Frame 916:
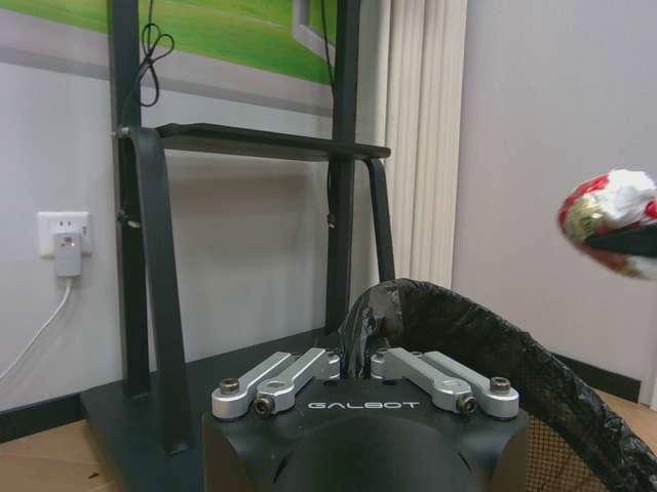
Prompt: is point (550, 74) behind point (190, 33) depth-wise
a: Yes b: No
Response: a

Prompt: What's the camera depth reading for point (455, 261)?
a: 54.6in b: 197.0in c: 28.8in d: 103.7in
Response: a

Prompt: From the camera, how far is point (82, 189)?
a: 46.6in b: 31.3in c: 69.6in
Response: b

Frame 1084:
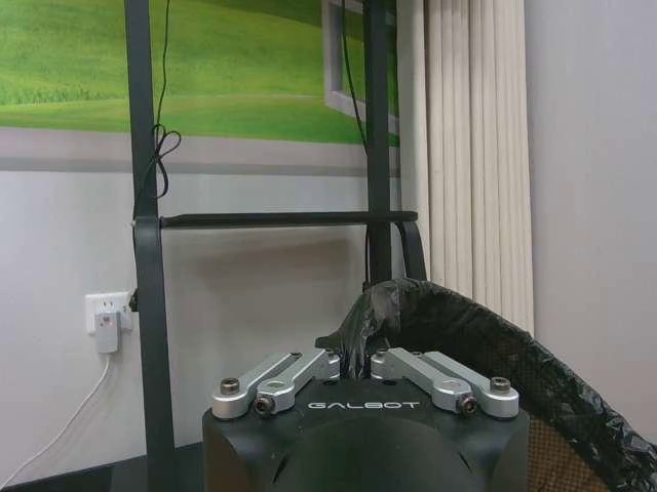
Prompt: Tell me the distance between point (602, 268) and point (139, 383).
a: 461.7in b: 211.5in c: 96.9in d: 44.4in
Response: d

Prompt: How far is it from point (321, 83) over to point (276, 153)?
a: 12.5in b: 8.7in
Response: b

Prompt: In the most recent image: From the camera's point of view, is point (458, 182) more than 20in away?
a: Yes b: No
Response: a

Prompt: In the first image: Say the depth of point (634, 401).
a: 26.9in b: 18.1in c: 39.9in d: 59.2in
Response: c

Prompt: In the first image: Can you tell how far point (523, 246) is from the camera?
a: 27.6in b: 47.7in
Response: b

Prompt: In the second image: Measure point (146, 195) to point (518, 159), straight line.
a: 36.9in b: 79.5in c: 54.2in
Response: a

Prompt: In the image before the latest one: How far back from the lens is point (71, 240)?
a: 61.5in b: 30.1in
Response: b

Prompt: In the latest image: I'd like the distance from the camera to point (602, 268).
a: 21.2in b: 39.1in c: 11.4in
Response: b

